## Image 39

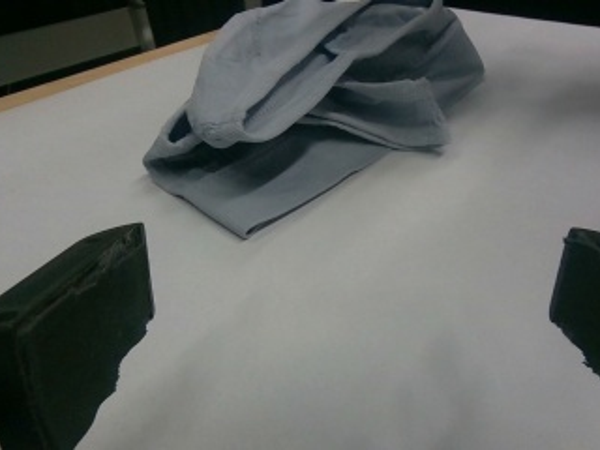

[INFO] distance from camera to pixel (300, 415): 15.1 cm
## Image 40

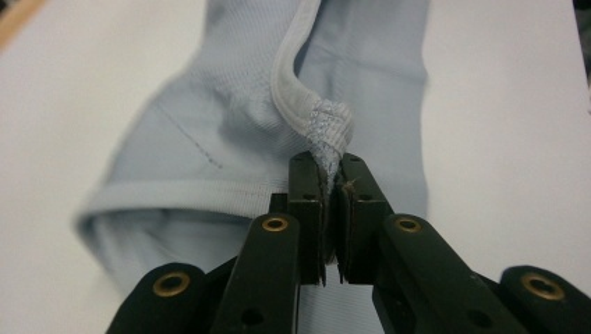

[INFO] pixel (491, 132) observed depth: 18.2 cm
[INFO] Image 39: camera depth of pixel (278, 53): 25.9 cm
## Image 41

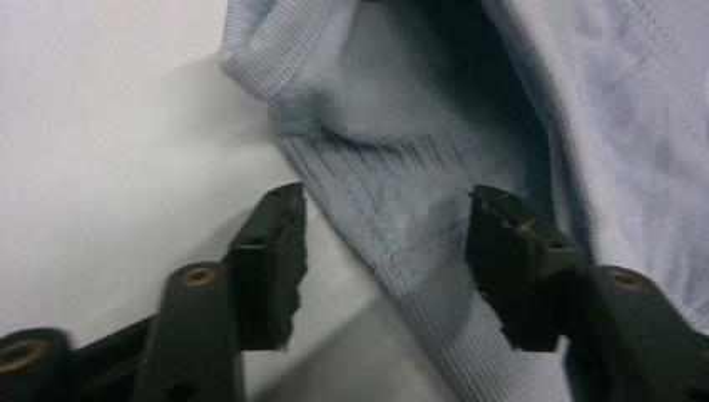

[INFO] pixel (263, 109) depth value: 12.7 cm
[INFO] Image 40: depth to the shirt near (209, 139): 19.3 cm
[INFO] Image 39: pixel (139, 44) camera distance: 186.8 cm
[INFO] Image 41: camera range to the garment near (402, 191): 9.8 cm
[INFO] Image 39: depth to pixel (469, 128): 31.5 cm
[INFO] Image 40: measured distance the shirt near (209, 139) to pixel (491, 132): 17.4 cm
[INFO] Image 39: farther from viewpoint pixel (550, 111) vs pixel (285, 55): Pixel (550, 111)
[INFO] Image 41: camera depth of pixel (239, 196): 11.2 cm
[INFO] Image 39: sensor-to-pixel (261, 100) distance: 23.6 cm
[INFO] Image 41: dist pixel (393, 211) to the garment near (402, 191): 0.6 cm
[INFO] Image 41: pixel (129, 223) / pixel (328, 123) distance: 6.4 cm
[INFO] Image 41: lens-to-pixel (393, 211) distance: 9.6 cm
